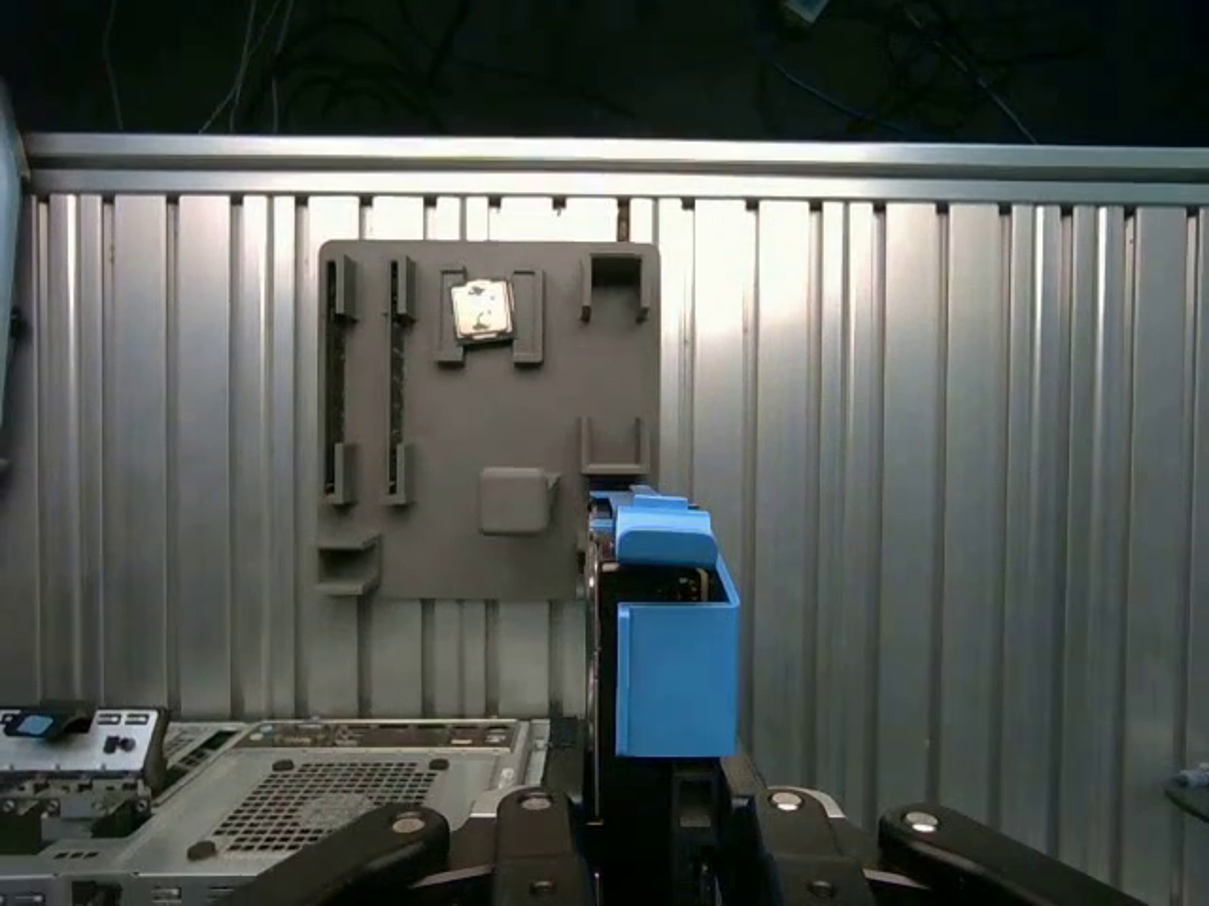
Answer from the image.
Verify: width of the small silver chip @ (x=480, y=301) > 1 inch?
(a) No
(b) Yes
=> (b) Yes
Can you tell how far the small silver chip @ (x=480, y=301) is from the camera?
(a) 29.3 inches
(b) 10.3 inches
(c) 17.4 inches
(d) 6.1 inches
=> (c) 17.4 inches
